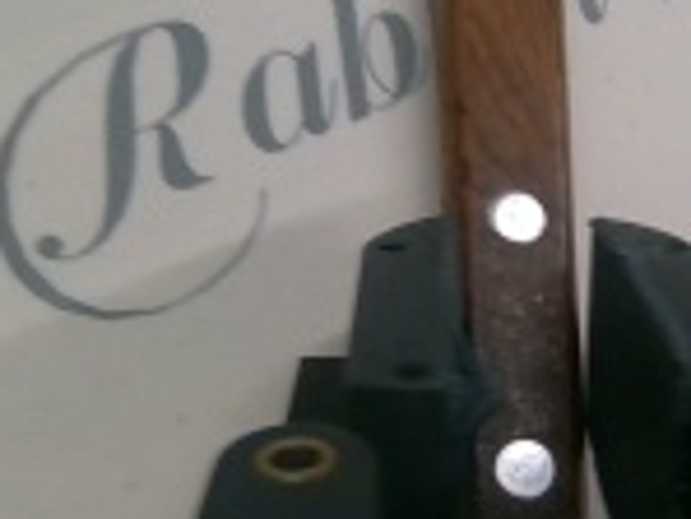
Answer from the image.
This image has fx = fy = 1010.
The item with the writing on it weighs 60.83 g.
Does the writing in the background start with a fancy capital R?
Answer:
Yes, it starts with a curly capital R.
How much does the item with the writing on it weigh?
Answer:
60.83 g
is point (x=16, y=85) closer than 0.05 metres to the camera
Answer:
No.
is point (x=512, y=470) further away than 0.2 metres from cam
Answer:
No.
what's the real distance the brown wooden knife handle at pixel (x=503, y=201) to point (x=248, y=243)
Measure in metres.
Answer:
~0.032 metres.
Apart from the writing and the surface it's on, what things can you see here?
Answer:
A wooden handle, two round rivets, dark gripper jaws
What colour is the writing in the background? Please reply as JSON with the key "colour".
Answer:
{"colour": "grey"}
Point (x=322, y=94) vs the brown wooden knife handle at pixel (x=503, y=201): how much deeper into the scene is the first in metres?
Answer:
~0.027 metres.
